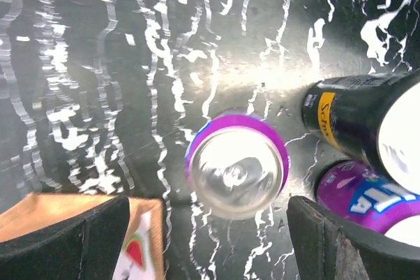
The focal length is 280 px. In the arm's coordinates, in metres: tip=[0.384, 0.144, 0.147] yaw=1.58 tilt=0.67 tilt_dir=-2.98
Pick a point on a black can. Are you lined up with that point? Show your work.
Black can: pixel (370, 114)
Going straight down, the gripper lands at: (211, 193)
Error right in the picture ≈ 0.076 m
Error up in the picture ≈ 0.047 m
Picture right, in the arm's axes = (cos(yaw), sin(yaw)) = (cos(1.58), sin(1.58)) = (-0.009, 1.000)
Picture up, in the arm's axes = (-sin(yaw), cos(yaw)) = (-1.000, -0.009)
Move = error right × picture right + error up × picture up = 0.076 × (-0.009, 1.000) + 0.047 × (-1.000, -0.009) = (-0.048, 0.076) m
New position = tip + move = (0.384, 0.144) + (-0.048, 0.076) = (0.336, 0.220) m
Distance to move = √((-0.048)² + 0.076²) = 0.090 m
Lined up (within 0.02 m)? 0.090 ≥ 0.02, so no
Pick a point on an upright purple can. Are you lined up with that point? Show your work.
Upright purple can: pixel (237, 166)
Going straight down, the gripper lands at: (211, 193)
Error right in the picture ≈ 0.015 m
Error up in the picture ≈ 0.017 m
Picture right, in the arm's axes = (cos(yaw), sin(yaw)) = (cos(1.58), sin(1.58)) = (-0.009, 1.000)
Picture up, in the arm's axes = (-sin(yaw), cos(yaw)) = (-1.000, -0.009)
Move = error right × picture right + error up × picture up = 0.015 × (-0.009, 1.000) + 0.017 × (-1.000, -0.009) = (-0.017, 0.015) m
New position = tip + move = (0.384, 0.144) + (-0.017, 0.015) = (0.367, 0.159) m
Distance to move = √((-0.017)² + 0.015²) = 0.023 m
Lined up (within 0.02 m)? 0.023 ≥ 0.02, so no
